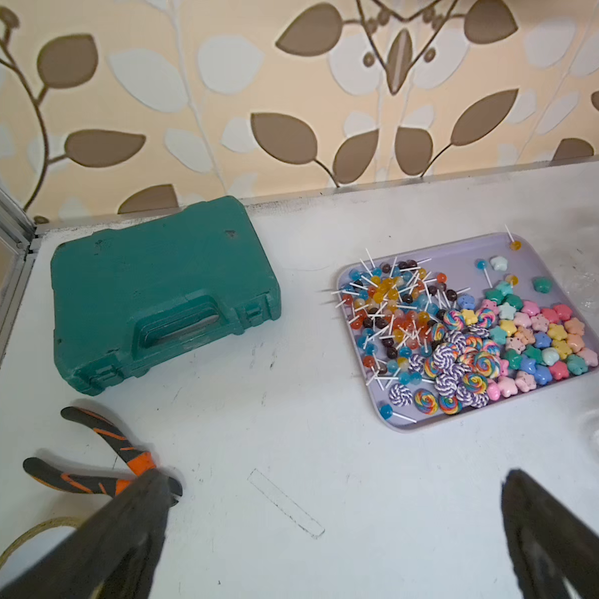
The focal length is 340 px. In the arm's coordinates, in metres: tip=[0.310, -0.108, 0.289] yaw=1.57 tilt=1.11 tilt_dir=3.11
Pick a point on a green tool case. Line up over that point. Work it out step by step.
Green tool case: at (163, 295)
Spot straight below the gripper: (318, 540)
Gap right in the picture: about -0.188 m
Gap up in the picture: about 0.219 m
Picture right, in the arm's axes = (cos(yaw), sin(yaw)) = (cos(1.57), sin(1.57)) = (0.001, 1.000)
Picture up, in the arm's axes = (-sin(yaw), cos(yaw)) = (-1.000, 0.001)
Move = gap right * picture right + gap up * picture up = -0.188 * (0.001, 1.000) + 0.219 * (-1.000, 0.001) = (-0.219, -0.188) m
Goal = tip + move = (0.310, -0.108) + (-0.219, -0.188) = (0.091, -0.296) m
Length of the move = sqrt((-0.219)^2 + (-0.188)^2) = 0.289 m
Lined up to begin with (within 0.02 m)? 0.289 >= 0.02, so no
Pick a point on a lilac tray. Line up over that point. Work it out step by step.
Lilac tray: at (398, 425)
Spot straight below the gripper: (318, 540)
Gap right in the picture: about 0.087 m
Gap up in the picture: about 0.100 m
Picture right, in the arm's axes = (cos(yaw), sin(yaw)) = (cos(1.57), sin(1.57)) = (0.001, 1.000)
Picture up, in the arm's axes = (-sin(yaw), cos(yaw)) = (-1.000, 0.001)
Move = gap right * picture right + gap up * picture up = 0.087 * (0.001, 1.000) + 0.100 * (-1.000, 0.001) = (-0.100, 0.087) m
Goal = tip + move = (0.310, -0.108) + (-0.100, 0.087) = (0.210, -0.021) m
Length of the move = sqrt((-0.100)^2 + 0.087^2) = 0.133 m
Lined up to begin with (within 0.02 m)? 0.133 >= 0.02, so no
